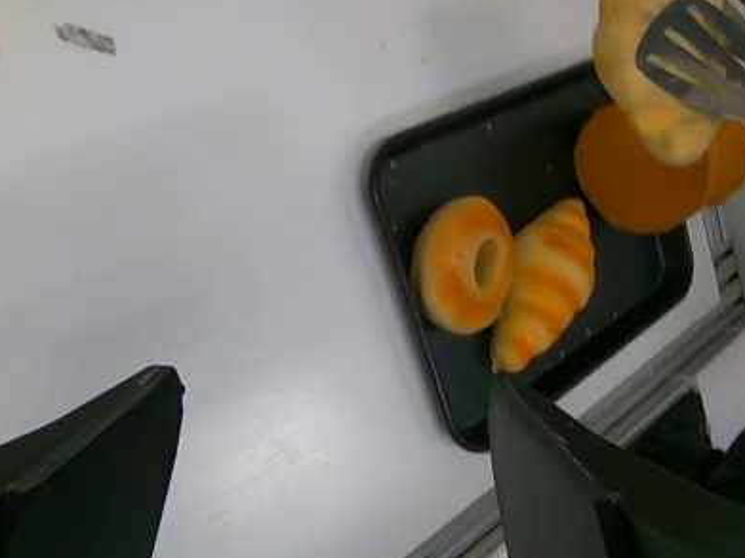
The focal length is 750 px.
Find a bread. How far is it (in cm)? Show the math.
Pixel: (463, 248)
Endpoints: (462, 199), (462, 334)
Size in the image = 334 - 199 = 135 px
True size: about 9.5 cm
Distance from the camera = focal length * true size / size in the image = 750 * 9.5 / 135 = 52.8 cm
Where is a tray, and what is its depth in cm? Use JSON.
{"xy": [502, 149], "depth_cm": 58.9}
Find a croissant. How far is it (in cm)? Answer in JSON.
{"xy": [557, 269], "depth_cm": 56.7}
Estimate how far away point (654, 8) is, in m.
0.353
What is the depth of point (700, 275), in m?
0.777
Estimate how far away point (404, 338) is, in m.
0.533
